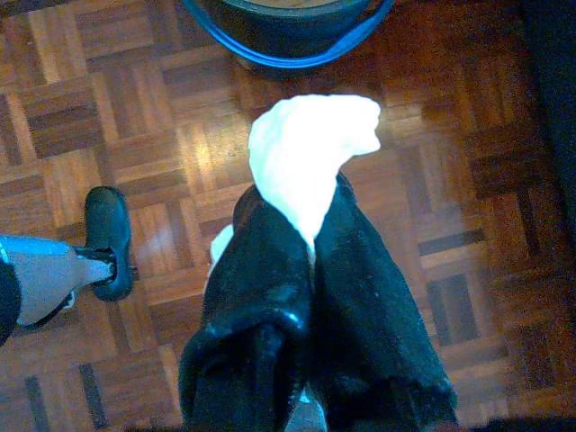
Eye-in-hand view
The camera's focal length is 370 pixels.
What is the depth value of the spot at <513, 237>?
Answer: around 66.2 centimetres
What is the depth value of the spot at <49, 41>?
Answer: around 63.2 centimetres
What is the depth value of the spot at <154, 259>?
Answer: around 66.2 centimetres
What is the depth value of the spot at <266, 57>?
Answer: around 47.0 centimetres
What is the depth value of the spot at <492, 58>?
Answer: around 63.4 centimetres
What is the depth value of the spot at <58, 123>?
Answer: around 64.4 centimetres
